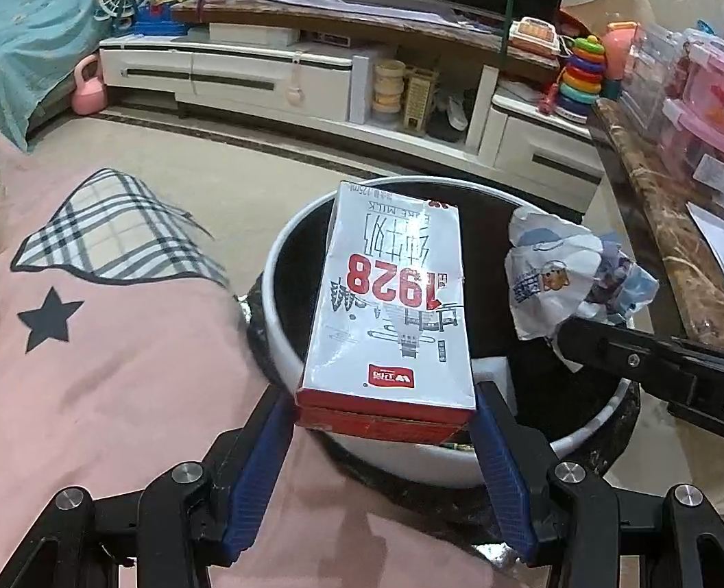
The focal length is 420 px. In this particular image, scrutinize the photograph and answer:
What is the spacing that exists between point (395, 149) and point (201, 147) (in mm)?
642

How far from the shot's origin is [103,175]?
1.014 ft

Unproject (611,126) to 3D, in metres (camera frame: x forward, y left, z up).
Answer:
(0.607, -0.435, 0.293)

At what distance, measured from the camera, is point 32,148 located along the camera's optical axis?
1251mm

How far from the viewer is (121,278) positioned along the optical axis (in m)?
0.226

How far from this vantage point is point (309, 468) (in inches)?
6.37

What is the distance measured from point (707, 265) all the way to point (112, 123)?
1.848 m

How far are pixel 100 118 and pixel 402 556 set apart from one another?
190.1 centimetres

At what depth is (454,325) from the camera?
12.4 centimetres

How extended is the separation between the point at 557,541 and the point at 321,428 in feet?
0.245

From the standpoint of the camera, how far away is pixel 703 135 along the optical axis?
398 millimetres

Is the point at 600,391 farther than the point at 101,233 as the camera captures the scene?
No

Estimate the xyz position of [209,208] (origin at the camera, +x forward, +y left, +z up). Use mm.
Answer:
(1071, 411, 227)

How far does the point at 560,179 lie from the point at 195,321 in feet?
3.577

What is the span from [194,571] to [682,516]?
0.087 meters

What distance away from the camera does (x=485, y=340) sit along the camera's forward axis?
318mm

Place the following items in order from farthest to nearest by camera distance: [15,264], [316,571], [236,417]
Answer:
1. [15,264]
2. [236,417]
3. [316,571]

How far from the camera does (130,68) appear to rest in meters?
1.303

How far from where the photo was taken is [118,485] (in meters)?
0.147

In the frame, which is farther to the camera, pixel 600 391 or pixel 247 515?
pixel 600 391

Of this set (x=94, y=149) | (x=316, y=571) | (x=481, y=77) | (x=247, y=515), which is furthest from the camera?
(x=94, y=149)

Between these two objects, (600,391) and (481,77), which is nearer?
(600,391)

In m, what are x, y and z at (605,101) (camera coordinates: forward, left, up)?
(0.706, -0.503, 0.400)
